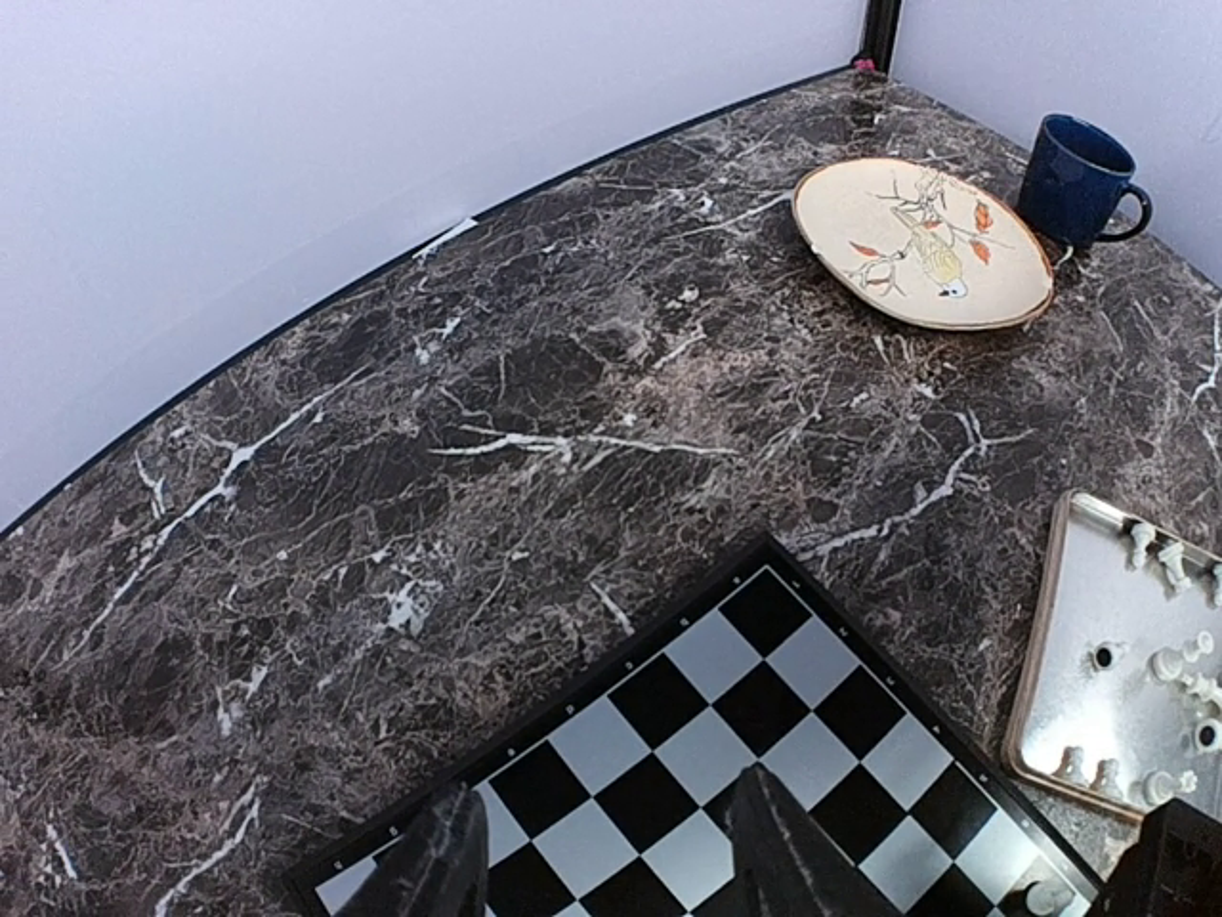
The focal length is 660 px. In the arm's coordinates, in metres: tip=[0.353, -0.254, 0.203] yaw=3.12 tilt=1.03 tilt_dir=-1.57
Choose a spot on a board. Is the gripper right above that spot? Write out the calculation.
Board: at (604, 791)
Spot straight below the gripper: (630, 840)
Error right in the picture: about -0.010 m
Error up in the picture: about 0.021 m
Picture right, in the arm's axes = (cos(yaw), sin(yaw)) = (cos(3.12), sin(3.12)) = (-1.000, 0.022)
Picture up, in the arm's axes = (-sin(yaw), cos(yaw)) = (-0.022, -1.000)
Move = error right * picture right + error up * picture up = -0.010 * (-1.000, 0.022) + 0.021 * (-0.022, -1.000) = (0.010, -0.021) m
New position = tip + move = (0.353, -0.254) + (0.010, -0.021) = (0.363, -0.275) m
Length of the move = sqrt(0.010^2 + (-0.021)^2) = 0.023 m
Lined up (within 0.02 m)? 0.023 >= 0.02, so no
